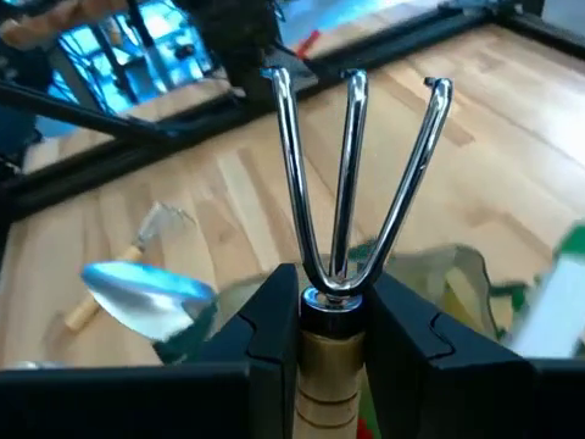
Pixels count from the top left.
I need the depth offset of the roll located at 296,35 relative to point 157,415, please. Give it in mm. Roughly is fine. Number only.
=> roll not visible
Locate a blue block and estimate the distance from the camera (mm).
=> not in frame
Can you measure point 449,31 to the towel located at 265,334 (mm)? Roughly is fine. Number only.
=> not in the image
